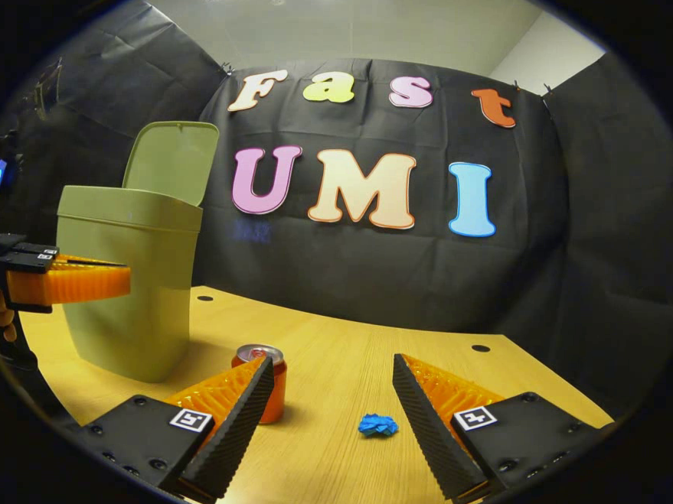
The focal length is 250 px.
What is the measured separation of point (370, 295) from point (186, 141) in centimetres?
66.8

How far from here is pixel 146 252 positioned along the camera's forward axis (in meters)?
0.21

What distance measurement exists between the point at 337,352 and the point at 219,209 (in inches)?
29.67

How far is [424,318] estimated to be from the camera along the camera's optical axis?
0.71 meters

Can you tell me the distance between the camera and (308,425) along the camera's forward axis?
235mm

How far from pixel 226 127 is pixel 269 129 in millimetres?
251

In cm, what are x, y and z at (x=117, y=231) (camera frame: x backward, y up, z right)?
(-19.1, 3.1, -23.4)

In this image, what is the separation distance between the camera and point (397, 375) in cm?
13.0

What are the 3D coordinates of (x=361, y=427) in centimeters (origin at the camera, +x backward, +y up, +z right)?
(-23.0, -23.7, 3.2)

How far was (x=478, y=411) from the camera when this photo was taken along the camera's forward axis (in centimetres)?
6.2

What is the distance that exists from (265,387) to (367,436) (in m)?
0.21

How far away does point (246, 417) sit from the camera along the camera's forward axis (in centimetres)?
7.9

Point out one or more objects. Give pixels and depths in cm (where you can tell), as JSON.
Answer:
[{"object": "green garbage bin", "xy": [138, 281], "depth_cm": 21.0}, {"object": "small crumpled blue paper", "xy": [378, 425], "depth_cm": 22.9}, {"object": "wooden desk", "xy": [335, 350], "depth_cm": 49.5}, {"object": "red pop can", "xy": [277, 389]}]

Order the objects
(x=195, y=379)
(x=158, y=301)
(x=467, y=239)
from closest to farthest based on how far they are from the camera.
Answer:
1. (x=158, y=301)
2. (x=195, y=379)
3. (x=467, y=239)

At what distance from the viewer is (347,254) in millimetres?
777

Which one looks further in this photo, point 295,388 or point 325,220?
point 325,220

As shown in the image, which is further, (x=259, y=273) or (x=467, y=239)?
(x=259, y=273)

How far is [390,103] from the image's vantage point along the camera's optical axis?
804 mm
